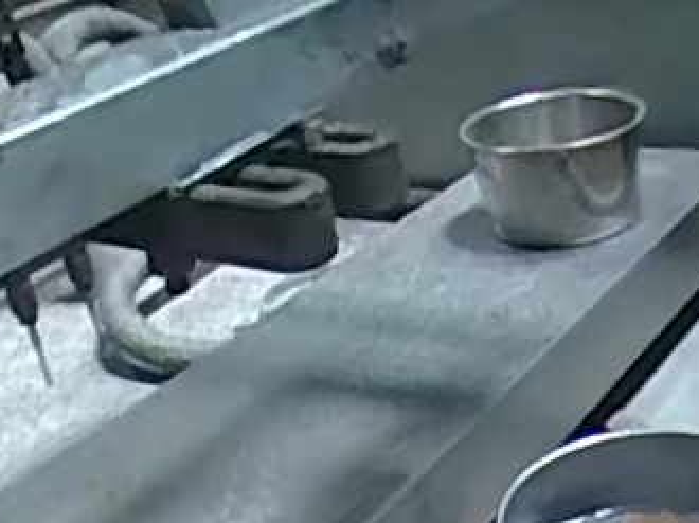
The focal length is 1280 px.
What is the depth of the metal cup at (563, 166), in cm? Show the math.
Edges: (458, 136), (638, 136)
Actual size: about 15.9 cm
Size in pixels = 638 - 458 = 180 px
Distance from the camera = focal length * actual size / size in pixels = 1280 * 15.9 / 180 = 113.1 cm
